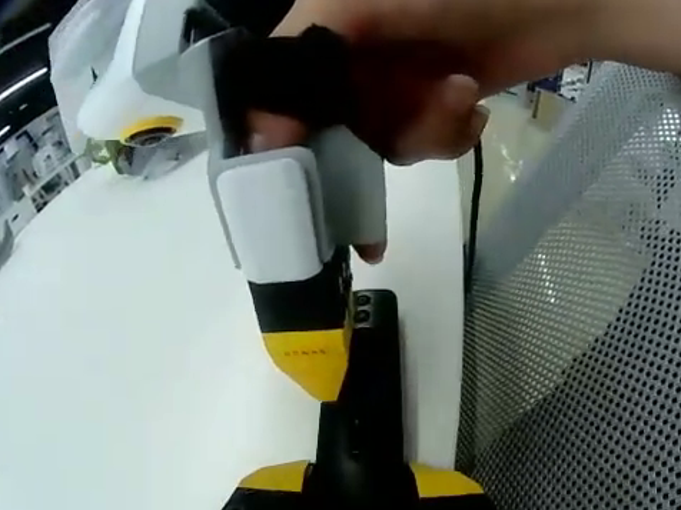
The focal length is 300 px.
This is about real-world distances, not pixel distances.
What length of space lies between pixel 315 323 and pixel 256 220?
3.6 cm

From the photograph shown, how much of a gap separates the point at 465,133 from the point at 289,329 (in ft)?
0.24

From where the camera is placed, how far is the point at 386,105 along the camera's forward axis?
68mm

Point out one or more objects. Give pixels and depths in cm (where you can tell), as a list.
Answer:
- white table (103, 403)
- remote (361, 432): 9.8 cm

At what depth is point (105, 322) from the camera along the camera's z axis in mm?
193

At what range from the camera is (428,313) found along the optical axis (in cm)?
17.4

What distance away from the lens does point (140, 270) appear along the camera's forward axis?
0.24 m

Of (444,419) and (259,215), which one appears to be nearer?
(259,215)

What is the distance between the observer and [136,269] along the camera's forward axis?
242 mm

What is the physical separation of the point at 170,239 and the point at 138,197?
196mm

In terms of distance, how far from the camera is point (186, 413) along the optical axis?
0.439 ft

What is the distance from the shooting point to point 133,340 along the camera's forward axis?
0.18 meters

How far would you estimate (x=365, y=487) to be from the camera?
8.0cm

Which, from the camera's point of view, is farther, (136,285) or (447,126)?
(136,285)

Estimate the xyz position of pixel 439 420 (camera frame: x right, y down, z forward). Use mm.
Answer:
(47, 77, 122)

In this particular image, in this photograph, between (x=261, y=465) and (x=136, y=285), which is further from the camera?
(x=136, y=285)

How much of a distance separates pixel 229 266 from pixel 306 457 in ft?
0.51

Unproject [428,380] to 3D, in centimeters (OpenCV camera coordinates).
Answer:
(4.5, 6.3, 14.0)
